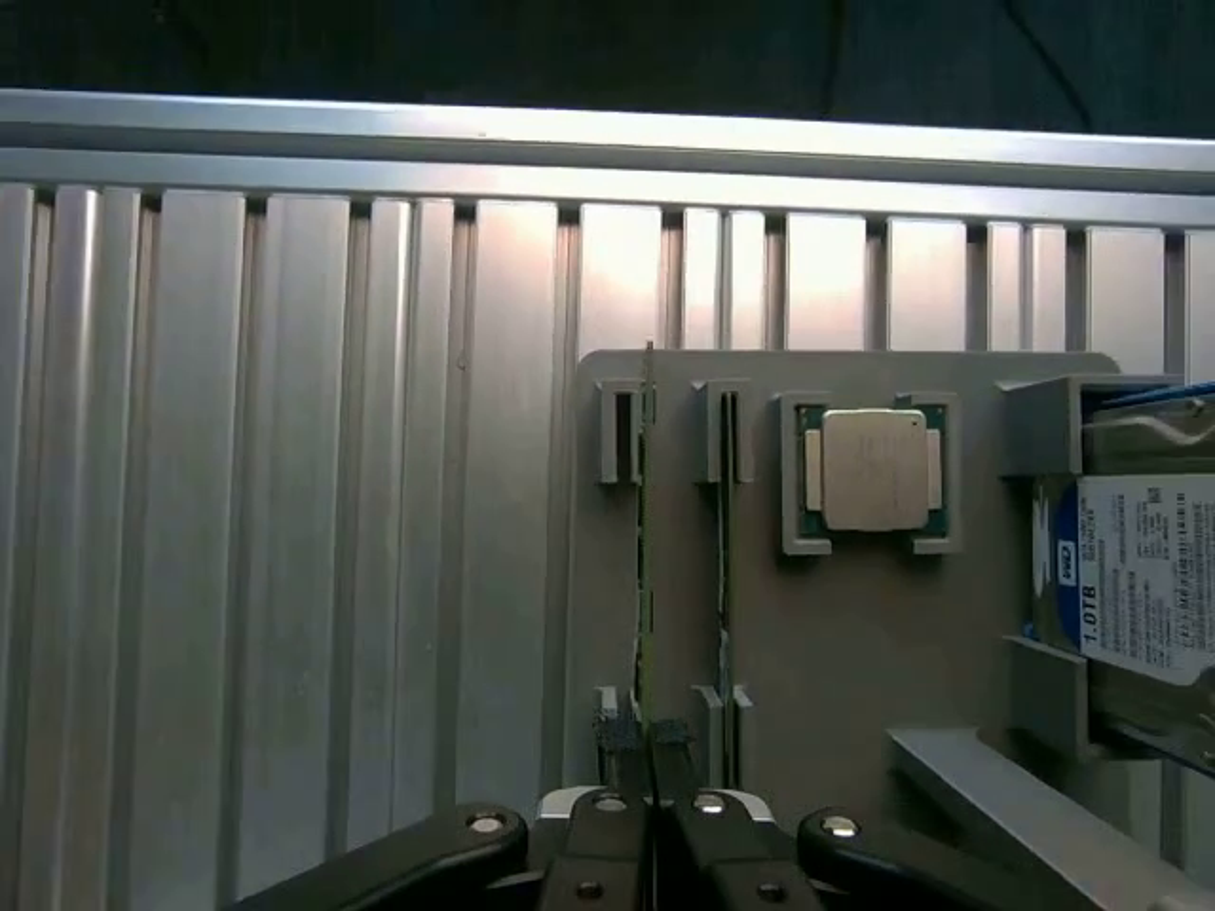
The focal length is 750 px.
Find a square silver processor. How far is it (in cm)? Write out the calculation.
Pixel: (879, 484)
Endpoints: (879, 410), (879, 530)
Size in the image = 530 - 410 = 120 px
Real size ≈ 4.2 cm
Depth = focal length · real size / size in the image = 750 · 4.2 / 120 = 26.2 cm
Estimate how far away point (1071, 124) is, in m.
1.183
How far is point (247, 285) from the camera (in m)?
0.284
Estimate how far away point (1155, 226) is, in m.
0.294
